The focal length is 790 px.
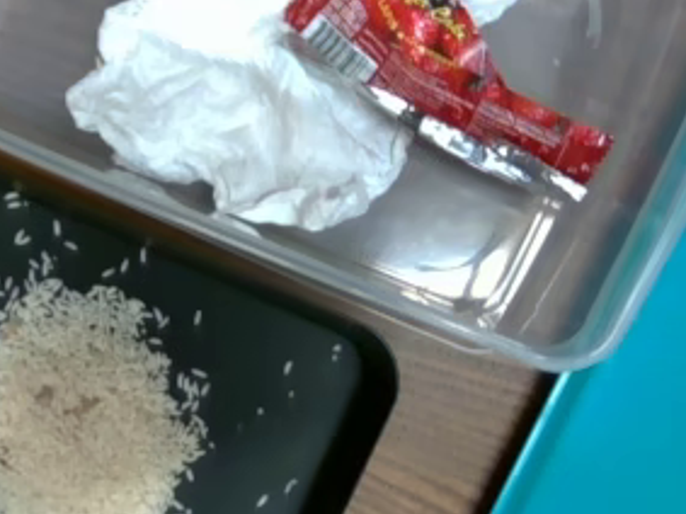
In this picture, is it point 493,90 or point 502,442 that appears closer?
point 493,90

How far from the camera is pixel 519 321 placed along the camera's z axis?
14.24 inches

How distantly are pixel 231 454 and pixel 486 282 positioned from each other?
5.36 inches

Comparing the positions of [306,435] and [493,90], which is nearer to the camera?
[493,90]

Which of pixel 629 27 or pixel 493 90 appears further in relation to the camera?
pixel 629 27

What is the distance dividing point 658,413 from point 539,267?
8.1cm

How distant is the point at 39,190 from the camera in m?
0.346

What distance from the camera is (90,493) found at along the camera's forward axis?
13.66 inches

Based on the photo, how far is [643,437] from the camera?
368 mm

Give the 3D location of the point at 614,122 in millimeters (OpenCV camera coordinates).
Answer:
(111, -56, 364)

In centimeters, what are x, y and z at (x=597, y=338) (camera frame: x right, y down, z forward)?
(7.6, 2.6, 26.2)

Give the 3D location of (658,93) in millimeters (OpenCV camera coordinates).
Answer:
(127, -67, 361)

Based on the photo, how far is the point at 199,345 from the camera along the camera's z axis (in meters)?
0.352

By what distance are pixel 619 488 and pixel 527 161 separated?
15.3 cm

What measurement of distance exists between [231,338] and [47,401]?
9.1 centimetres

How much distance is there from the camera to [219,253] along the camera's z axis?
1.156 feet

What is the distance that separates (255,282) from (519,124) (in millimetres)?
125

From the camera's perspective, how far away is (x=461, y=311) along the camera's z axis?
360 millimetres

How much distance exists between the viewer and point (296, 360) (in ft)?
1.169

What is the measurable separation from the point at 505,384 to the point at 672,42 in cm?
15.8

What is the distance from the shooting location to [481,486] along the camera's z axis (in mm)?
365
